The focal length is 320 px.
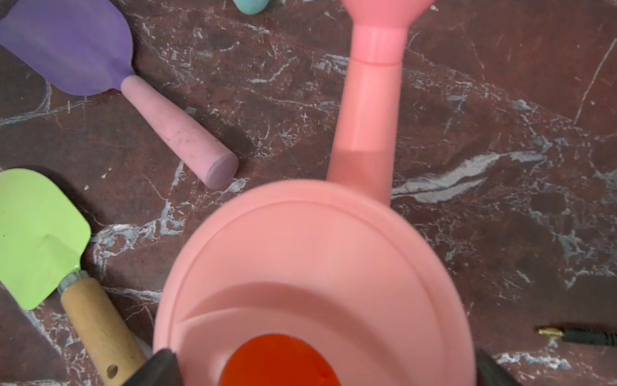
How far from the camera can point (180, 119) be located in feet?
0.681

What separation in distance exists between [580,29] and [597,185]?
98mm

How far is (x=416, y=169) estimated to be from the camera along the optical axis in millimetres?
211

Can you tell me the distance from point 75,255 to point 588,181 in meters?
0.349

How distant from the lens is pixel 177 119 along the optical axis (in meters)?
0.207

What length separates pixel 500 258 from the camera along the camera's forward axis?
20.1 cm

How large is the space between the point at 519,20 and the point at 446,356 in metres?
0.230

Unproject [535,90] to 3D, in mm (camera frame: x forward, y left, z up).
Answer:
(205, -152, 64)

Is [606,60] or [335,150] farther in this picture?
[606,60]

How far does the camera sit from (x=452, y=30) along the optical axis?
215 millimetres

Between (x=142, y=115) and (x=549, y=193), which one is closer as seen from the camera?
(x=549, y=193)

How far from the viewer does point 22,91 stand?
25.4 centimetres

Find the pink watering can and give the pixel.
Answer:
[315, 249]

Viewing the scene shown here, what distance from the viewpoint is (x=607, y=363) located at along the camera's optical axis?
189 mm

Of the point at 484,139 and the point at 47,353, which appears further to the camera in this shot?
the point at 47,353

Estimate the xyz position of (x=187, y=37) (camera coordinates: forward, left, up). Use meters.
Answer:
(0.240, 0.091, 0.110)

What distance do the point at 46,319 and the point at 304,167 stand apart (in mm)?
213

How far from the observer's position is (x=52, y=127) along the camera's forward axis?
0.816ft
